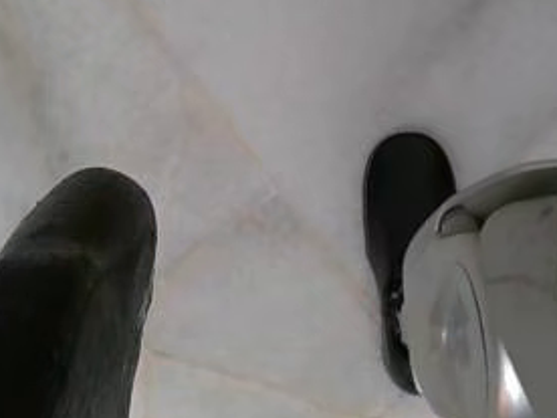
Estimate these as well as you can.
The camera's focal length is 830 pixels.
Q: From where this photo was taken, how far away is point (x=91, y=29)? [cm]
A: 62.6 cm.
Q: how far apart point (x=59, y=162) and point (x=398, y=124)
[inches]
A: Looks like 10.3 in.
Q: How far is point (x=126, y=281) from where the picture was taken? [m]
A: Depth: 0.087 m.
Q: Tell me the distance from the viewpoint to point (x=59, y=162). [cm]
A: I'd say 63.8 cm.
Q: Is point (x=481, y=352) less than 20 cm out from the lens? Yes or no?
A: no
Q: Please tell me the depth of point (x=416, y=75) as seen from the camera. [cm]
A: 60.8 cm.
